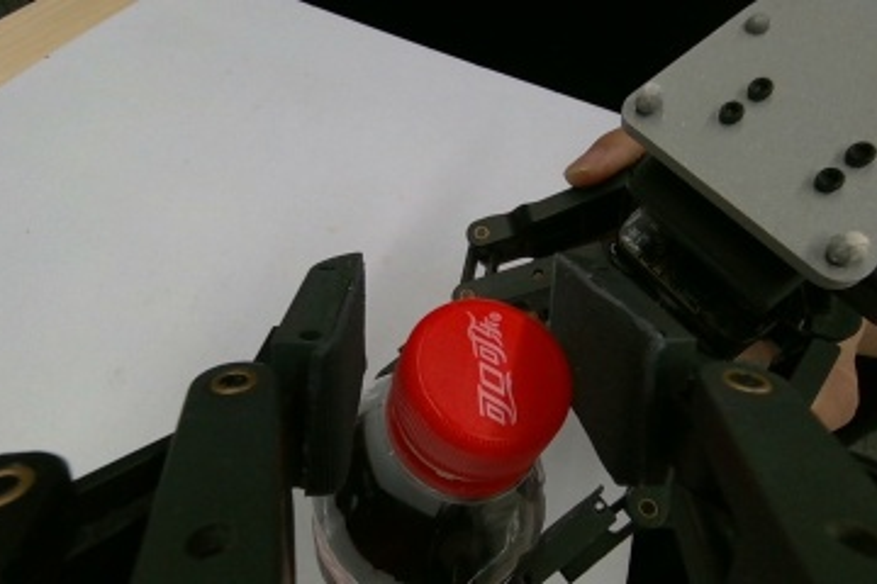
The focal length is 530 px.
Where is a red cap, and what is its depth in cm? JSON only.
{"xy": [481, 392], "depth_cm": 8.6}
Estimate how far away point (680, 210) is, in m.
0.137
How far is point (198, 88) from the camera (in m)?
0.397
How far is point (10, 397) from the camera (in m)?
0.256
